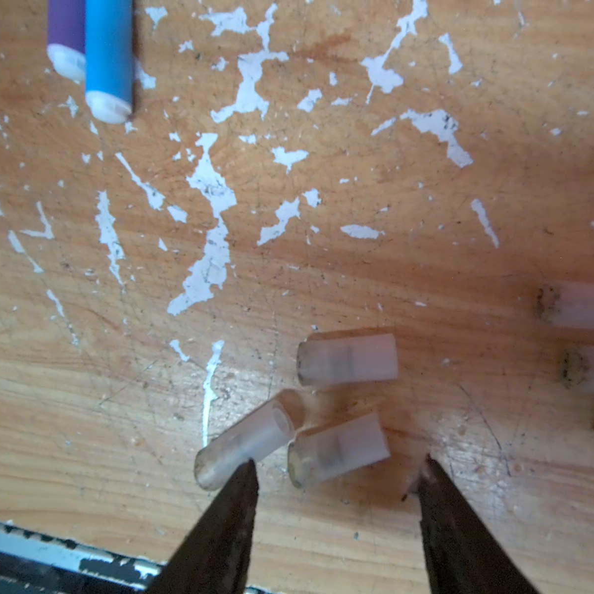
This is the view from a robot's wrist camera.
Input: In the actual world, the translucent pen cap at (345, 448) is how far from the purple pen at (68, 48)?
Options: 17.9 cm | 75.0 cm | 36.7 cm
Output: 17.9 cm
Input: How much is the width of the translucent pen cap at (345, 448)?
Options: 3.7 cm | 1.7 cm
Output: 1.7 cm
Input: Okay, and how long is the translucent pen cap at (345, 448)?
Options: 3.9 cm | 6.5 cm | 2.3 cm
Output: 3.9 cm
